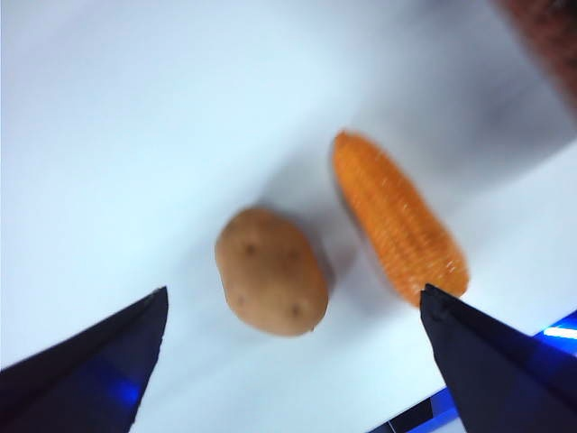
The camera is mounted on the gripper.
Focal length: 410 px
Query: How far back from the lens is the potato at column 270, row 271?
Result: Approx. 0.247 meters.
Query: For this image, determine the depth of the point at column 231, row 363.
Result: Approx. 0.305 meters.
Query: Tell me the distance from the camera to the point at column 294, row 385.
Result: Approx. 0.295 meters.
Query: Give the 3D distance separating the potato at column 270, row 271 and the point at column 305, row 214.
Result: Approx. 0.081 meters.
